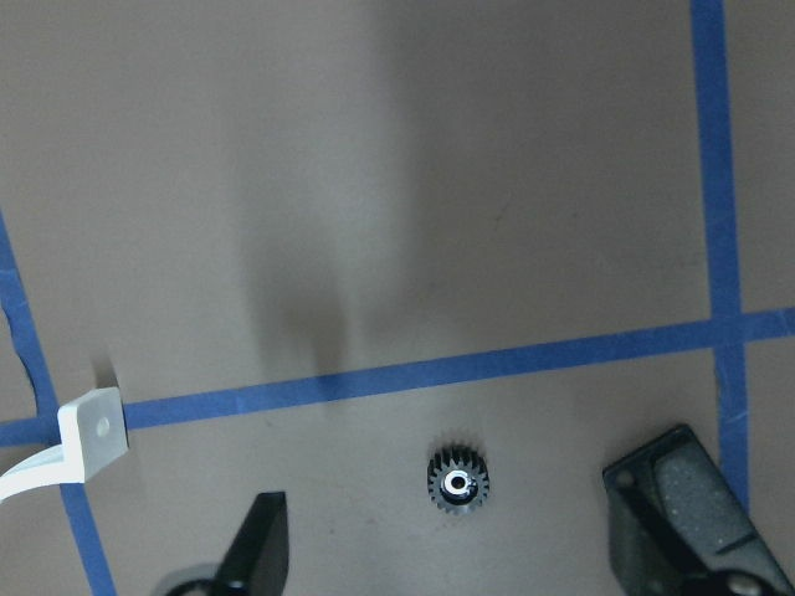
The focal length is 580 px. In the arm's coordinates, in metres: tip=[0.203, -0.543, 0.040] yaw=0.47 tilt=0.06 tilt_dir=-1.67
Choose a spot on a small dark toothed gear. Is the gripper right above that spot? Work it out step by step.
Small dark toothed gear: at (456, 468)
Spot straight below the gripper: (440, 438)
Gap right in the image ≈ 0.006 m
Gap up in the image ≈ -0.009 m
Image right, in the arm's axes = (cos(yaw), sin(yaw)) = (cos(0.47), sin(0.47)) = (0.892, 0.453)
Image up, in the arm's axes = (-sin(yaw), cos(yaw)) = (-0.453, 0.892)
Move = gap right × image right + gap up × image up = 0.006 × (0.892, 0.453) + (-0.009) × (-0.453, 0.892) = (0.009, -0.005) m
Target = tip + move = (0.203, -0.543) + (0.009, -0.005) = (0.212, -0.548) m
Distance to move = √(0.009² + (-0.005)²) = 0.010 m
Lined up (within 0.02 m)? 0.010 < 0.02, so yes
